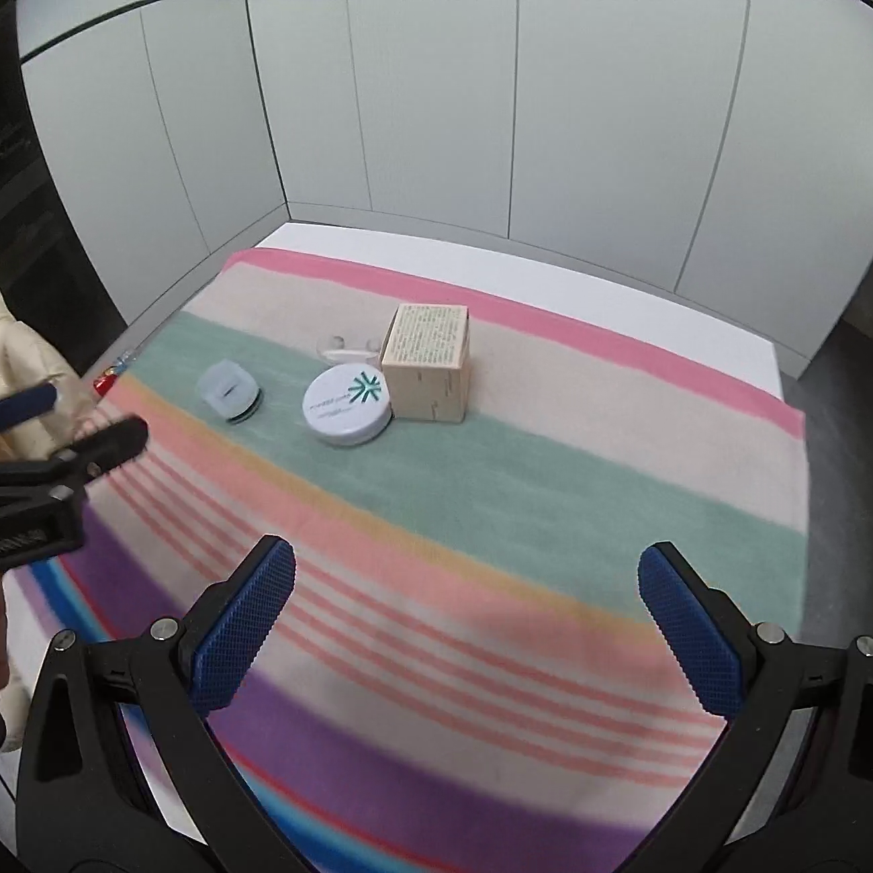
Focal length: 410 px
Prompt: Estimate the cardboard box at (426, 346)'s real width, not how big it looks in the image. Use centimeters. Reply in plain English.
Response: The real-world width of the cardboard box at (426, 346) is close to 4.7 cm.

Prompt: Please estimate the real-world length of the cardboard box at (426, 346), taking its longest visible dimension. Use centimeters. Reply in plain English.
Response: The true length of the cardboard box at (426, 346), not its pixel size, is 6.8 cm.

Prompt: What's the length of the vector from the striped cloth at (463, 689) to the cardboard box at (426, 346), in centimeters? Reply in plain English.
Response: The distance of the striped cloth at (463, 689) from the cardboard box at (426, 346) is about 17.4 cm.

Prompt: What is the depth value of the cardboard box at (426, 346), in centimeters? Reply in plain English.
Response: The z-distance from the camera to the cardboard box at (426, 346) is 21.7 cm.

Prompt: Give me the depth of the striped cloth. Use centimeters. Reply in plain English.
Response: Relative to the camera, the striped cloth sits at a depth of 16.3 cm.

